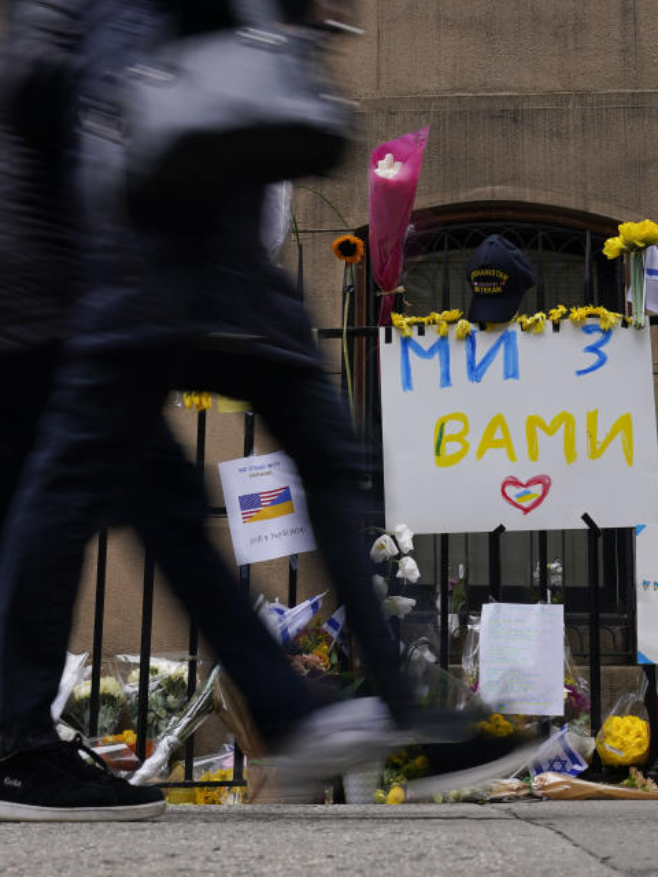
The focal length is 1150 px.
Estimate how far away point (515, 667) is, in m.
3.867
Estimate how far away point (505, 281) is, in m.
4.406
